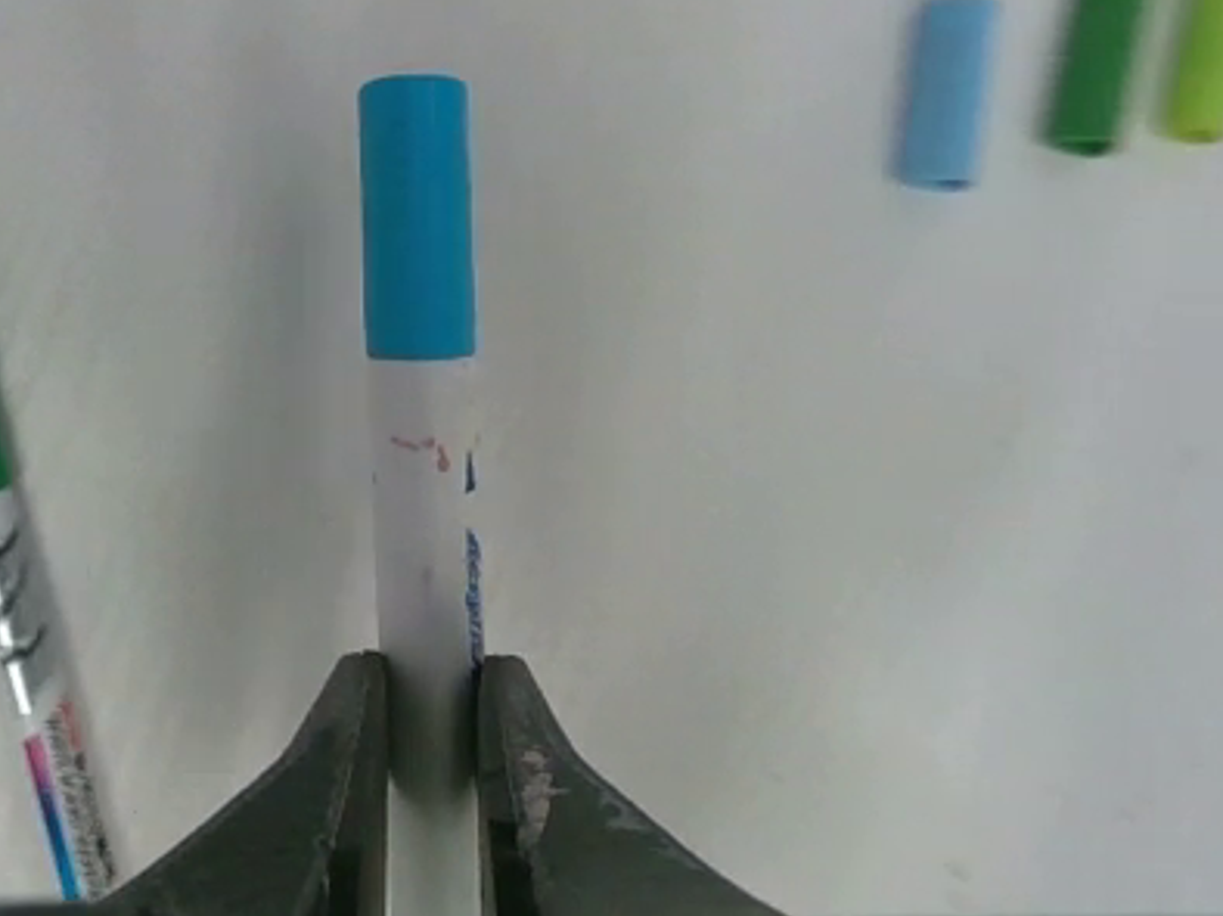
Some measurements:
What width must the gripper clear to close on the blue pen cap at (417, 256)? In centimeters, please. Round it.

Somewhere near 1 centimeter.

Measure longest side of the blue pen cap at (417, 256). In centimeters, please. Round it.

Looks like 3 centimeters.

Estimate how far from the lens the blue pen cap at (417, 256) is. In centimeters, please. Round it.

13 centimeters, roughly.

